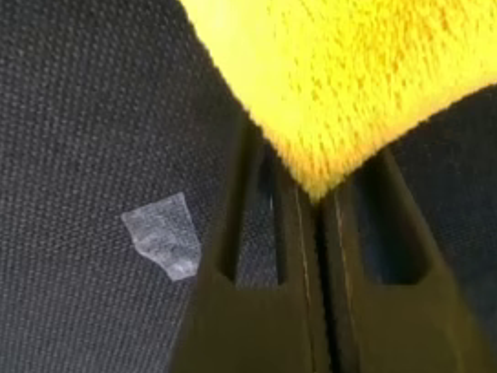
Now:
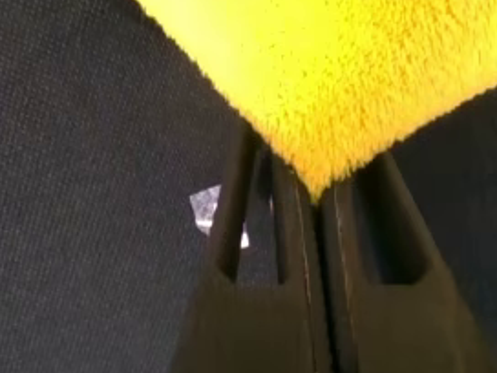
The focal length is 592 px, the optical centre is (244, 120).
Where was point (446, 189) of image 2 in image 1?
[479, 198]
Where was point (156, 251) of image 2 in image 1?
[88, 277]
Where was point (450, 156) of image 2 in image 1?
[485, 156]
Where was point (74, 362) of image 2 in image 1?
out of view
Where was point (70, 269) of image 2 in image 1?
out of view
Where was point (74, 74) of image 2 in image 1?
out of view
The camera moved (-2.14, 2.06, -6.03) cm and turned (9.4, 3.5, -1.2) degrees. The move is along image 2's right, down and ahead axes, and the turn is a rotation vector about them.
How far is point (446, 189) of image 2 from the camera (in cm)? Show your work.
Same point in image 1: (479, 198)
Lens distortion: small
Corrected for the turn = (479, 198) rotated by (-9.4, -3.5, 1.2) degrees = (443, 302)
Shift in y = 302 - 189 = 113 px
Pixels from centre = 302 - 120 = 182 px
Depth = (focal length * move down - pixels from centre * move ahead) / shift = (592 * 2.06 - 182 * (-6.03)) / 113 = (1219.52 - (-1097.46)) / 113 = 2316.98 / 113 = 20.5 cm
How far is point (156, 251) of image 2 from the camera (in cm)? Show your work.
Same point in image 1: (88, 277)
Lens distortion: small
Corrected for the turn = (88, 277) rotated by (-9.4, -3.5, 1.2) degrees = (33, 387)
Shift in y = 387 - 251 = 136 px
Pixels from centre = 387 - 120 = 267 px
Depth = (focal length * move down - pixels from centre * move ahead) / shift = (592 * 2.06 - 267 * (-6.03)) / 136 = (1219.52 - (-1610.01)) / 136 = 2829.53 / 136 = 20.8 cm
